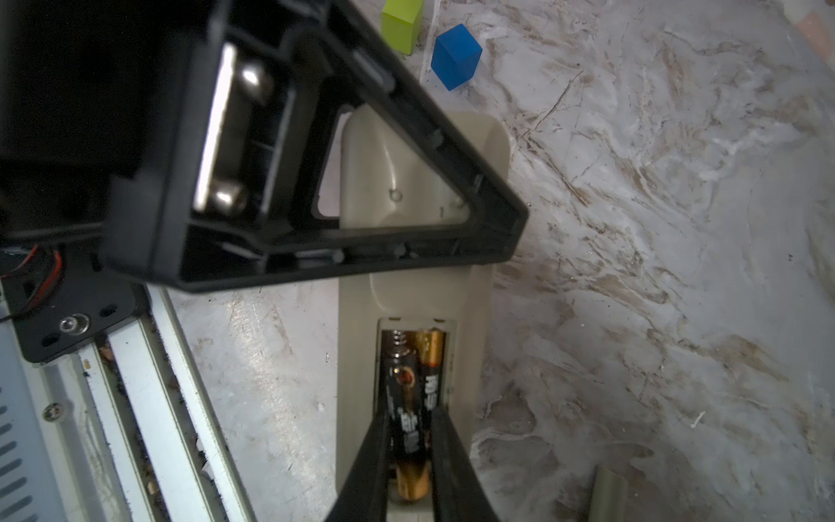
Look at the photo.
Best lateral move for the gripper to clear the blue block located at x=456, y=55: left.
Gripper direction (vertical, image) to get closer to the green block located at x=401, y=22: up.
